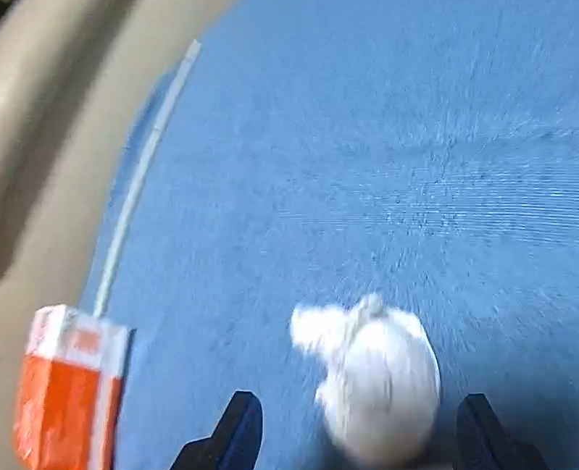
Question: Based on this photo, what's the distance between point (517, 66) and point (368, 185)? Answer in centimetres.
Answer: 9.5 cm

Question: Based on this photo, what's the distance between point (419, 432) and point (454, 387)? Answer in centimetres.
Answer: 2.1 cm

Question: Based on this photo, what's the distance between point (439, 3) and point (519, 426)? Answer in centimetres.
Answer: 24.1 cm

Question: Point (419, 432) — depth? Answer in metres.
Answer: 0.144 m

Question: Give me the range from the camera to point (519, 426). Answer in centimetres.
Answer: 12.2 cm

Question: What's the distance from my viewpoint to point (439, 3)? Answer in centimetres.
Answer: 23.9 cm

